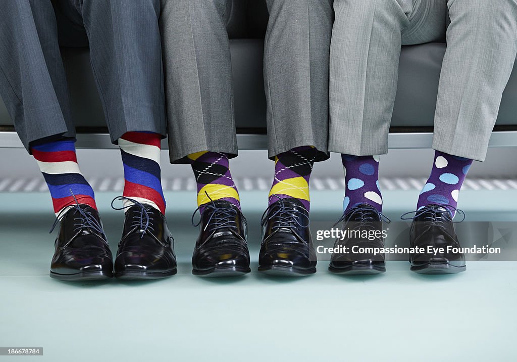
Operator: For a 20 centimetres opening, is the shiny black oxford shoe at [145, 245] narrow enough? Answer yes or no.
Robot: yes
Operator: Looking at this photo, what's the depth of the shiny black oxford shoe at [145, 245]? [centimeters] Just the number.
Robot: 132
